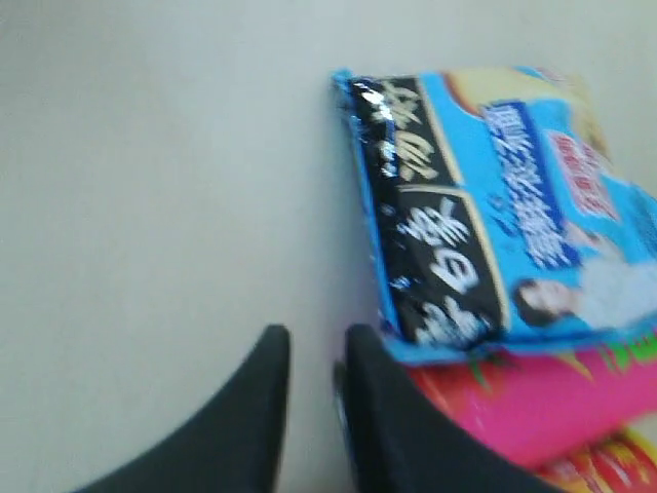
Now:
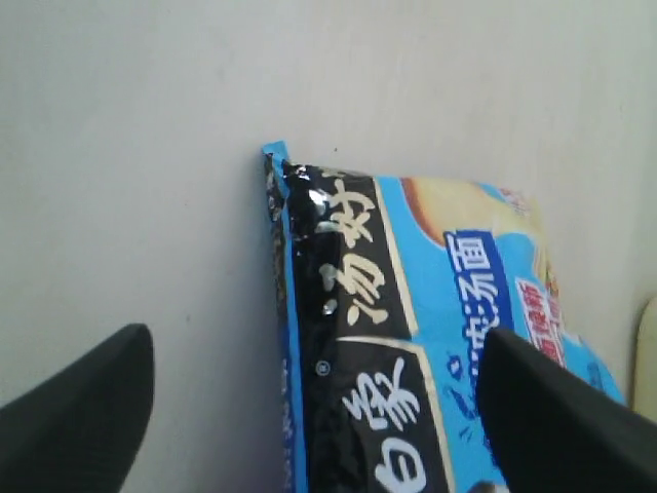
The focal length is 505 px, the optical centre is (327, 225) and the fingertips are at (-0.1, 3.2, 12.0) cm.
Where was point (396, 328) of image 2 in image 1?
[444, 180]
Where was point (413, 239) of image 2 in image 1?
[453, 116]
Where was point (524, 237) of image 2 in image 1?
[557, 101]
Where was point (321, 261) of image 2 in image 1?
[378, 140]
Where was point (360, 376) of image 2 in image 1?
[414, 210]
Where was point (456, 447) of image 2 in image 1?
[500, 256]
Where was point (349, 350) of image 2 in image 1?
[407, 197]
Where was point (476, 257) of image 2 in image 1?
[511, 121]
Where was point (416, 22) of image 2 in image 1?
out of view
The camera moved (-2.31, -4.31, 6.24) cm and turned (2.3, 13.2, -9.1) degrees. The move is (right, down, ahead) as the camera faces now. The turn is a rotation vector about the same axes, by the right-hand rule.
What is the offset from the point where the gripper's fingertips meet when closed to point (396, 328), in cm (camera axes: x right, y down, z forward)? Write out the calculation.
In image 1: (444, 180)
Lens distortion: small
Corrected for the turn = (444, 180) rotated by (-2.3, -13.2, 9.1) degrees = (330, 211)
Shift in y = 211 - 328 = -117 px
Pixels from centre = 211 - 225 = -14 px
Depth = (focal length × move down - pixels from centre × move ahead) / shift = (505 × (-4.31) - (-14) × 6.24) / (-117) = (-2176.55 - (-87.36)) / (-117) = -2089.19 / (-117) = 17.9 cm
Right of the camera = (x - centre x) × depth / focal length = (396 - 327) × 17.9 / 505 = 2.4 cm
Down from the camera = (y - centre y) × depth / focal length = (328 - 225) × 17.9 / 505 = 3.7 cm
From the fingertips = (right, down, depth) - fingertips = (2.4, 3.7, 17.9) - (-0.1, 3.2, 12.0) = (2.5, 0.5, 5.9) cm
Between the fingers? no
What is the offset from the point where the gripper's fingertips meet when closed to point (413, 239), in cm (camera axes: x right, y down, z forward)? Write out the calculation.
In image 1: (453, 116)
Lens distortion: small
Corrected for the turn = (453, 116) rotated by (-2.3, -13.2, 9.1) degrees = (347, 152)
Shift in y = 152 - 239 = -87 px
Pixels from centre = 152 - 225 = -73 px
Depth = (focal length × move down - pixels from centre × move ahead) / shift = (505 × (-4.31) - (-73) × 6.24) / (-87) = (-2176.55 - (-455.52)) / (-87) = -1721.03 / (-87) = 19.8 cm
Right of the camera = (x - centre x) × depth / focal length = (413 - 327) × 19.8 / 505 = 3.4 cm
Down from the camera = (y - centre y) × depth / focal length = (239 - 225) × 19.8 / 505 = 0.5 cm
From the fingertips = (right, down, depth) - fingertips = (3.4, 0.5, 19.8) - (-0.1, 3.2, 12.0) = (3.5, -2.7, 7.8) cm
Between the fingers? no
